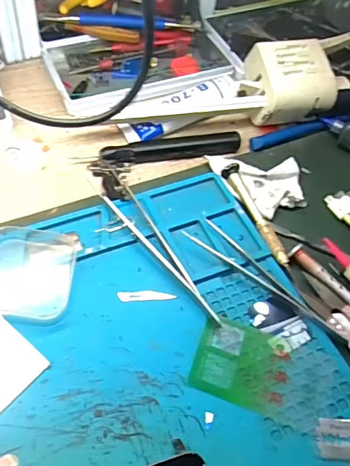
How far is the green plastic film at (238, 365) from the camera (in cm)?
28.8
